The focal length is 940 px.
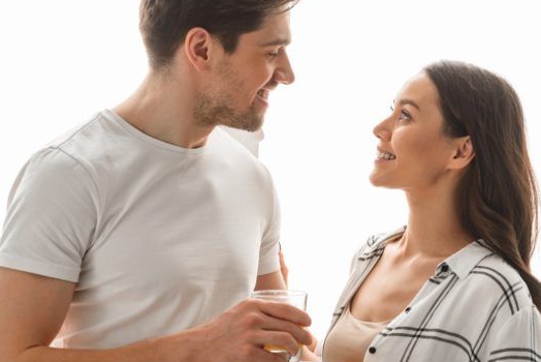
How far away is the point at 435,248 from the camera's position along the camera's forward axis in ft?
5.79

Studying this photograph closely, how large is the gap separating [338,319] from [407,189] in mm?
284

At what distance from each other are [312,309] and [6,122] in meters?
0.78

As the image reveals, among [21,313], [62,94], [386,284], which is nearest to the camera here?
[21,313]

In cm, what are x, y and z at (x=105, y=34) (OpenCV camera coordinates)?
(-36, -32, 210)

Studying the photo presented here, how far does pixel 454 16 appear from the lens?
2.12 m

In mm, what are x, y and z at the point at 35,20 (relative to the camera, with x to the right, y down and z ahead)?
(-514, -352, 2094)

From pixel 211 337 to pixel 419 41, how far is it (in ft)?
3.05

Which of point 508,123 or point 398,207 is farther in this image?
point 398,207

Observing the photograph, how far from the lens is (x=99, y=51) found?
210 cm

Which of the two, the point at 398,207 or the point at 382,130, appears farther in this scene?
the point at 398,207

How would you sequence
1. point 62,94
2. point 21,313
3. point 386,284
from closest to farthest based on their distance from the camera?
point 21,313 → point 386,284 → point 62,94

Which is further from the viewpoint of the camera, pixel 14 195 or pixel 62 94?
pixel 62 94

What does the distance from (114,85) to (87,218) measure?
584 mm

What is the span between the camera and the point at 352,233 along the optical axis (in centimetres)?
211

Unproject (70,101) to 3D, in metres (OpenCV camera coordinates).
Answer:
(-0.44, -0.17, 2.09)

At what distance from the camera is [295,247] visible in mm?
2109

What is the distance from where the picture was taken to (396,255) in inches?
72.0

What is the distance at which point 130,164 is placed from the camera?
163 centimetres

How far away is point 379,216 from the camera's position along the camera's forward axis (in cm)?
211

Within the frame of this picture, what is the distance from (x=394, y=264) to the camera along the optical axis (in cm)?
181

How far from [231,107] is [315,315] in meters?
0.62

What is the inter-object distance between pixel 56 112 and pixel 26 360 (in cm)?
74
